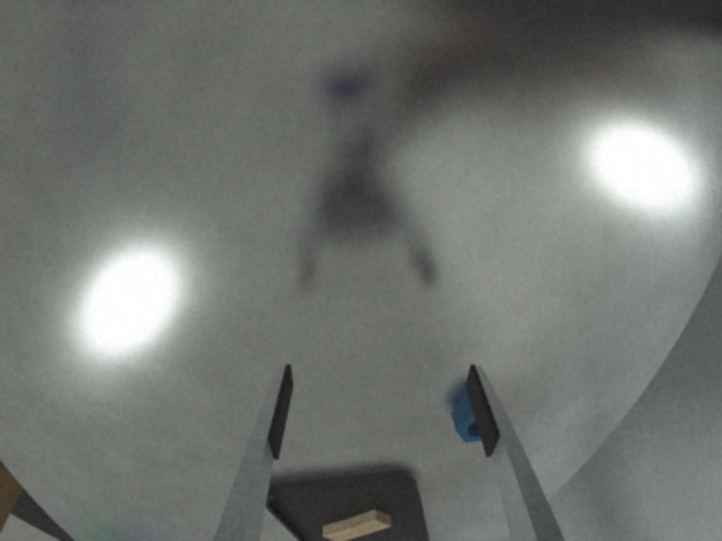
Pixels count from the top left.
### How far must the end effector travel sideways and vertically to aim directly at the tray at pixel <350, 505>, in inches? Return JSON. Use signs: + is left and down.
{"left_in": 0.8, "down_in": 8.4}

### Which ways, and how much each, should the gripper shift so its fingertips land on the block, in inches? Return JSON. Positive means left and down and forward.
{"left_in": 0.5, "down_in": 9.5, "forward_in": 1.3}

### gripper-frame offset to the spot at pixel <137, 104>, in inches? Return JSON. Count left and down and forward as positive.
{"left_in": 4.5, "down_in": -4.8, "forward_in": 1.4}

